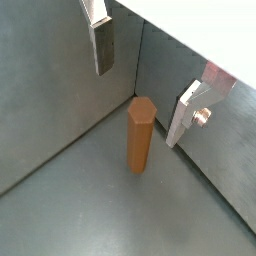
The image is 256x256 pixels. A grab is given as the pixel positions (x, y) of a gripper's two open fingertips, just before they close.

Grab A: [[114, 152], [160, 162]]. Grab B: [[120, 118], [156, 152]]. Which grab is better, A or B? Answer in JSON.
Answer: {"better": "B", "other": "slips"}

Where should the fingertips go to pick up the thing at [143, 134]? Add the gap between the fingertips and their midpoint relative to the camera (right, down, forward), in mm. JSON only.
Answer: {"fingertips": [[119, 126], [161, 135]], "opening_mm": 55, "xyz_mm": [20, 2, 201]}

